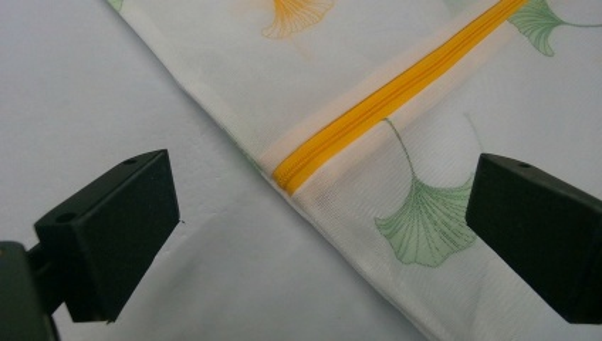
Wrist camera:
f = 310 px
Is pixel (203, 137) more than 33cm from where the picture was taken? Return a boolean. false
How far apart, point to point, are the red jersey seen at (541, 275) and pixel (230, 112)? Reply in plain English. I don't see the red jersey anywhere in the frame.
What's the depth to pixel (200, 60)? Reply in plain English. Roughly 15.3cm from the viewpoint.
